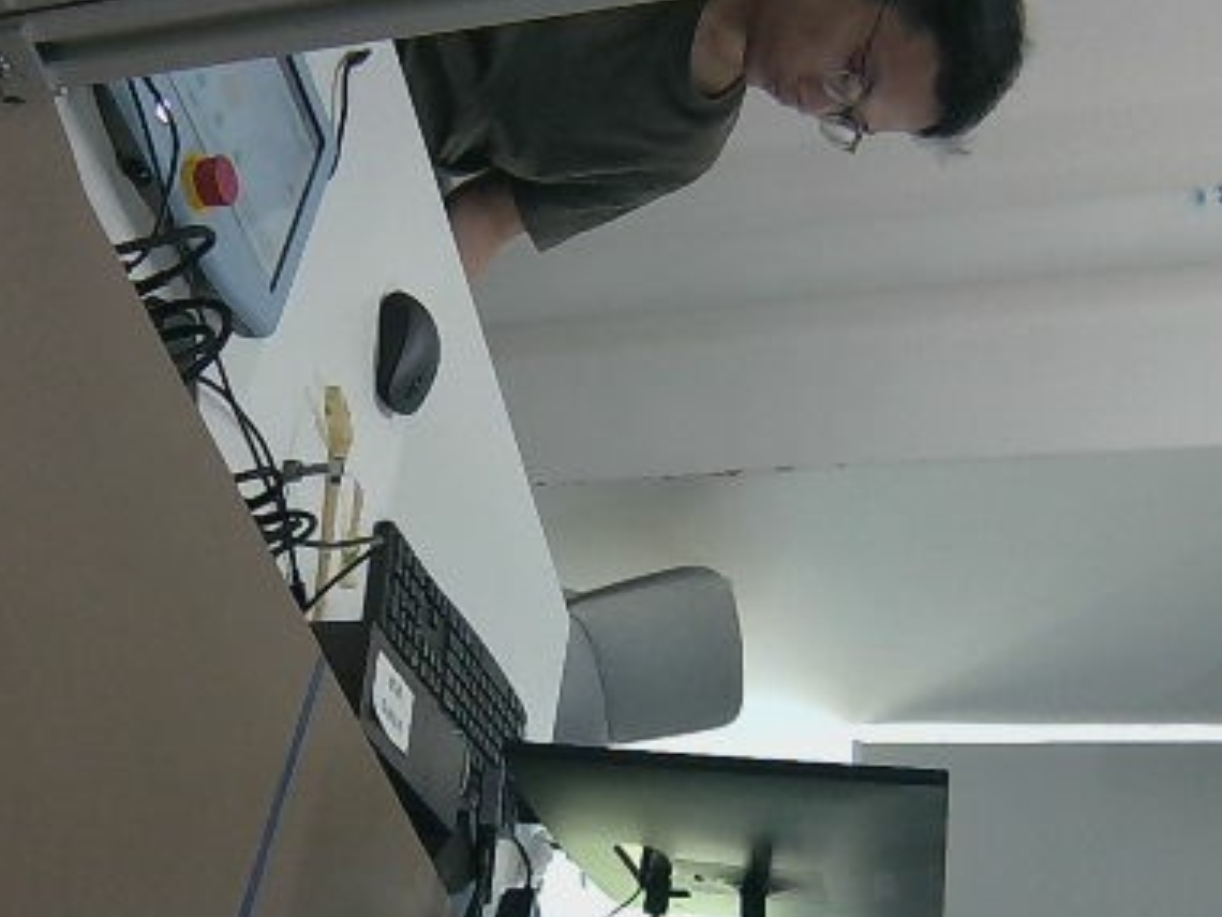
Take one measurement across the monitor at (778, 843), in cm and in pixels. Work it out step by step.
True span ≈ 31.2 cm
Edge pixels: (546, 828), (944, 854)
Span in pixels = √((944 - 546)² + (854 - 828)²) = 399 px
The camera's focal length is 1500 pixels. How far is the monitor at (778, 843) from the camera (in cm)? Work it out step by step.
Depth = focal length × true span / span in pixels = 1500 × 31.2 / 399 = 117.3 cm
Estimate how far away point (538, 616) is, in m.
1.74
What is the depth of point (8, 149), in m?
0.57
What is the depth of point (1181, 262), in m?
2.38
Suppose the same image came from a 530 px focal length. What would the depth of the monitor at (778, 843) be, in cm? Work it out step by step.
Depth = focal length × true span / span in pixels = 530 × 31.2 / 399 = 41.4 cm
